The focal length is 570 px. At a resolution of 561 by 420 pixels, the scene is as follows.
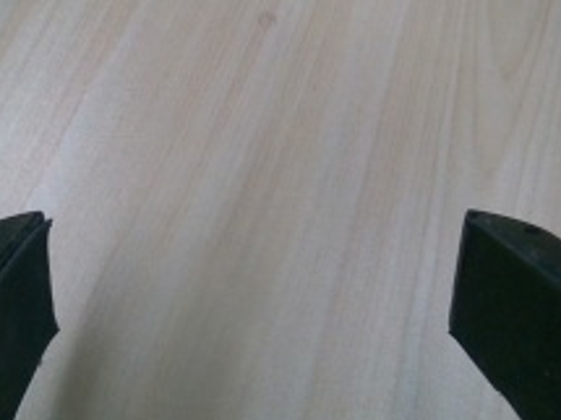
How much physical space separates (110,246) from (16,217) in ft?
0.169

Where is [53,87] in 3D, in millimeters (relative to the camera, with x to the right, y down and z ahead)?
(-62, -34, 148)

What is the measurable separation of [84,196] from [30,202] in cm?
1.4

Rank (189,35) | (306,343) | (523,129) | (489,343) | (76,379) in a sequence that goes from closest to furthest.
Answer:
(489,343) < (76,379) < (306,343) < (189,35) < (523,129)

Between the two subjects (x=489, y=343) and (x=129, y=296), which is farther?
(x=129, y=296)

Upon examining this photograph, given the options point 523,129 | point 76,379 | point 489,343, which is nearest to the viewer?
point 489,343

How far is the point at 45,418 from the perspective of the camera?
0.393 feet

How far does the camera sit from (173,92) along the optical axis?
159 millimetres

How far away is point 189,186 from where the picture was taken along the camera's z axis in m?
0.151

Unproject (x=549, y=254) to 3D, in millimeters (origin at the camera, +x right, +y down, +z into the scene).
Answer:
(36, 6, 84)

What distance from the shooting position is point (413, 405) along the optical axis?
0.489ft

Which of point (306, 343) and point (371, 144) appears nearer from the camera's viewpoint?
point (306, 343)

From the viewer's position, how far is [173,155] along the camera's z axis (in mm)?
152

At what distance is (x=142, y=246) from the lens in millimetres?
141

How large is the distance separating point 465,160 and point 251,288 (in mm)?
81

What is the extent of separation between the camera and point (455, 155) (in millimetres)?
182

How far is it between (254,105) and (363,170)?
0.037m

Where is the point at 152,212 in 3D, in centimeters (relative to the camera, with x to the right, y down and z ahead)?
(-3.4, 0.1, 14.5)

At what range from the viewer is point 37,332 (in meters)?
0.086

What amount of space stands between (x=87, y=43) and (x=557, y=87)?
0.156 meters

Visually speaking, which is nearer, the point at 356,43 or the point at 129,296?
the point at 129,296

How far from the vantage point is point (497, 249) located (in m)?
0.088

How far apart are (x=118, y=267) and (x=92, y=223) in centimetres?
1.3
